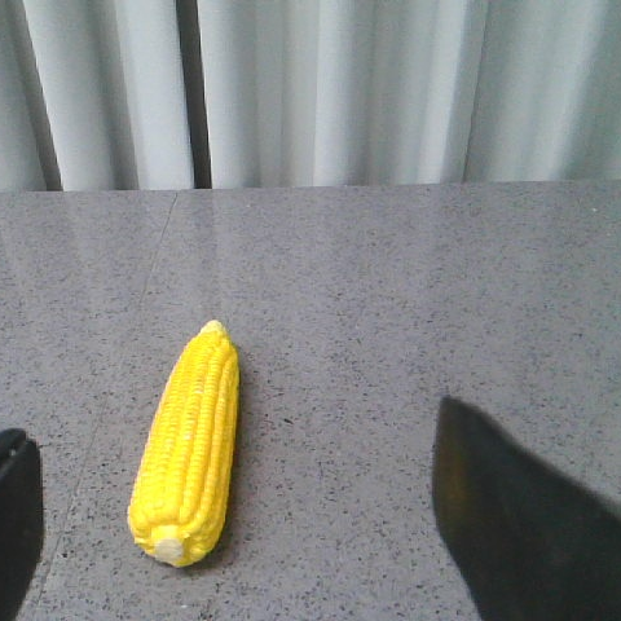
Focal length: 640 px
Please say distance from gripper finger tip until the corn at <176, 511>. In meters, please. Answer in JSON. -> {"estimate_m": 0.204}
